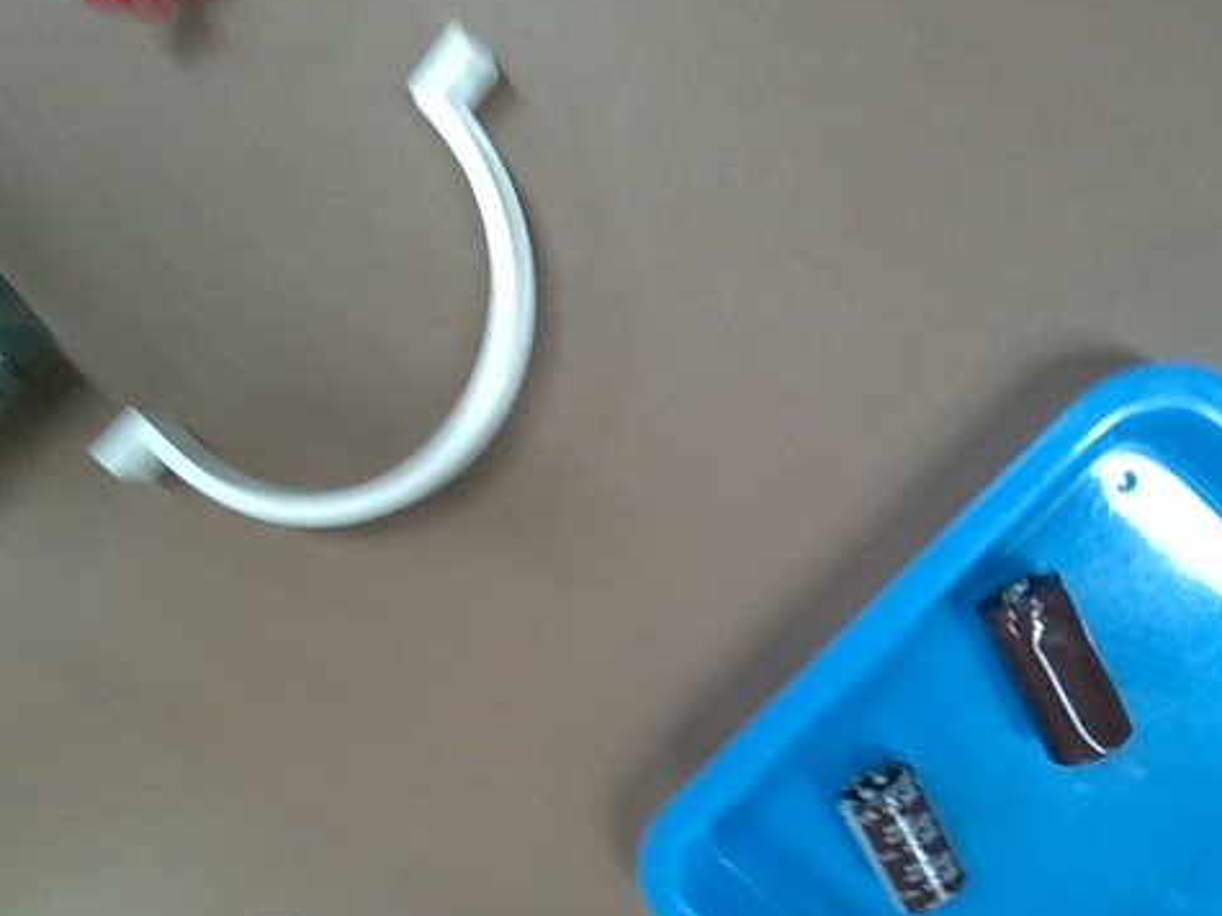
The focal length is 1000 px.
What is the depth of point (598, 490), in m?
0.361
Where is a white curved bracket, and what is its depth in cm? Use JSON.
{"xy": [459, 73], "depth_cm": 31.2}
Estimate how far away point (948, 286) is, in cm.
33.0
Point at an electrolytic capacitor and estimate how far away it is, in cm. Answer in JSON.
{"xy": [1035, 626], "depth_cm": 32.3}
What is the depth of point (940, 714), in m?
0.362
